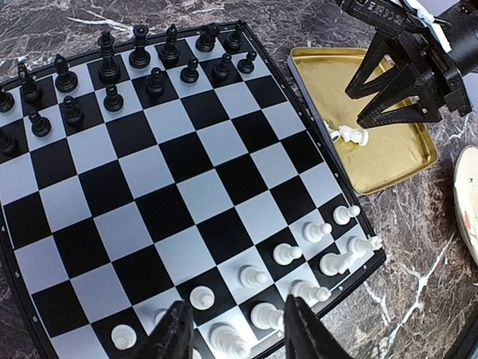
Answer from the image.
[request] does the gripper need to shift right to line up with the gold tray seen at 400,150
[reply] Yes.
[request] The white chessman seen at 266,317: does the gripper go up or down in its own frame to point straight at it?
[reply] Down.
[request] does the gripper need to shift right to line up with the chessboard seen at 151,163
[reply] No.
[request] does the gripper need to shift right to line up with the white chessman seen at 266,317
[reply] Yes.
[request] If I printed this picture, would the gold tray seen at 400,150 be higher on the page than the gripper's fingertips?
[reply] Yes.
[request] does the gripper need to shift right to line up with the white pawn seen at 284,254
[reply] Yes.
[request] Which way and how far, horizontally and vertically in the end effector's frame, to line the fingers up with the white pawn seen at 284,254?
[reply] Right: 34 mm; down: 51 mm.
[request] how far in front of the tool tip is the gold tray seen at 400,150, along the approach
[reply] Roughly 219 mm.
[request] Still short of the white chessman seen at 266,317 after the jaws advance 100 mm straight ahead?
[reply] No.
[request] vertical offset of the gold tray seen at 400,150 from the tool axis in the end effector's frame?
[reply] Down: 26 mm.
